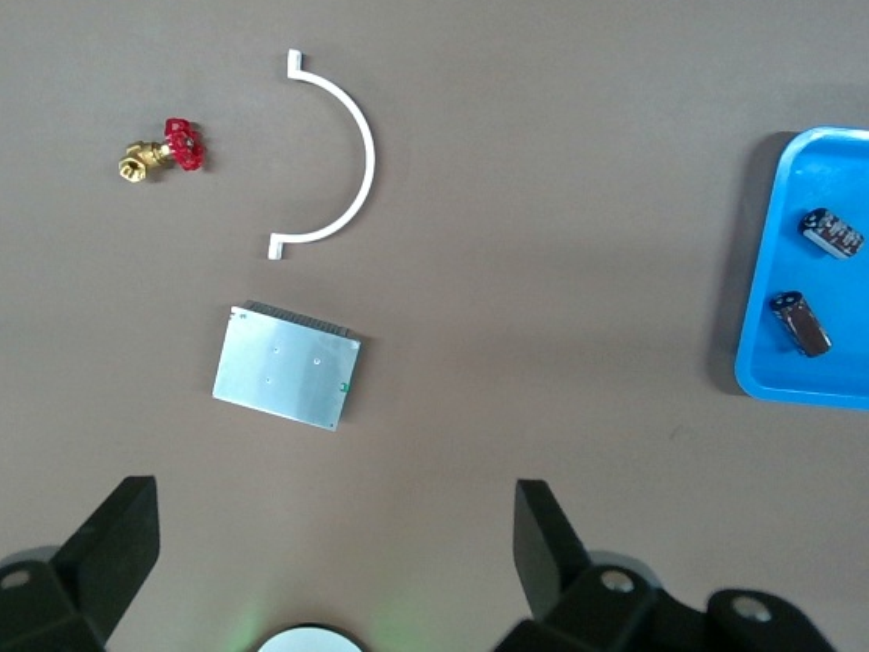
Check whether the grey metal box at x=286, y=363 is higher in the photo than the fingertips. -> Yes.
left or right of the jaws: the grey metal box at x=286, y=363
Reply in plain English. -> Easy: left.
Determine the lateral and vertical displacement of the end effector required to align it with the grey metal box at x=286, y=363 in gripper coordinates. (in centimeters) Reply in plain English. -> Move the gripper 7.6 cm left and 5.5 cm down.
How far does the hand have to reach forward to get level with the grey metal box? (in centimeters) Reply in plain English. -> About 43.0 cm.
